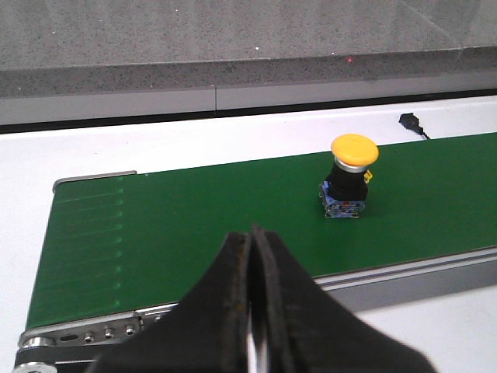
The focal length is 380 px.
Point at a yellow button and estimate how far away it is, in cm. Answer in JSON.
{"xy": [354, 149], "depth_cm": 30.9}
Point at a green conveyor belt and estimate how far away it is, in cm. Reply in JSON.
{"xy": [132, 240], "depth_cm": 32.9}
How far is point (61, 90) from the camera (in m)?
0.51
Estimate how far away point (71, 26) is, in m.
0.58
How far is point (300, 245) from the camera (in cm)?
32.9
